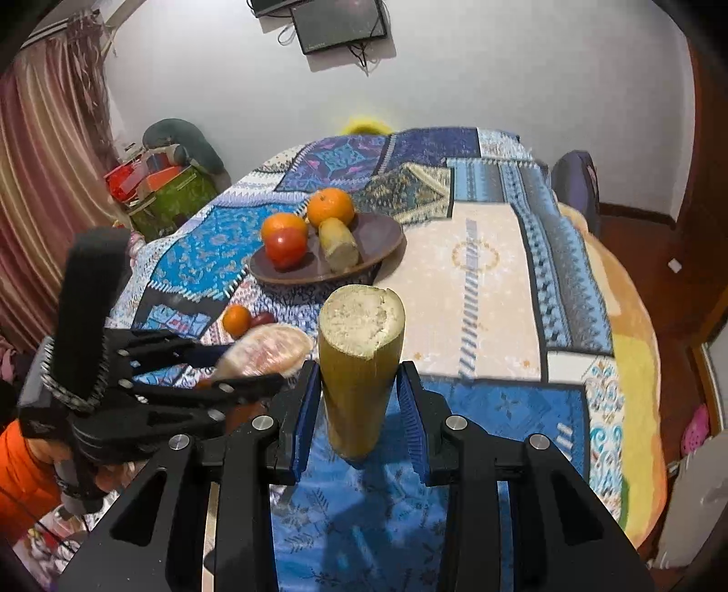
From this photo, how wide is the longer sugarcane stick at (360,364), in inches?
About 1.2in across.
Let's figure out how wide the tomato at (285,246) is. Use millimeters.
48mm or so.
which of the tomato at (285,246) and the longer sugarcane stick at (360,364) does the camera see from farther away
The tomato, by depth.
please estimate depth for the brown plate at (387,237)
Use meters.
0.326m.
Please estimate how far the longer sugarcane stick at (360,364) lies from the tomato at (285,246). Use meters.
It's about 0.240m.
